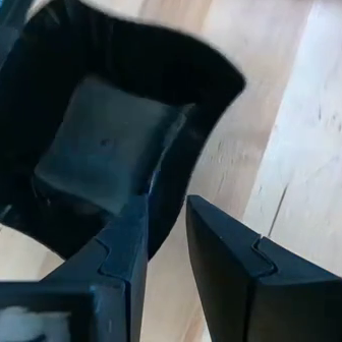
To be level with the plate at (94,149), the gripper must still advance five centimetres.
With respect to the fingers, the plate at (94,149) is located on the left.
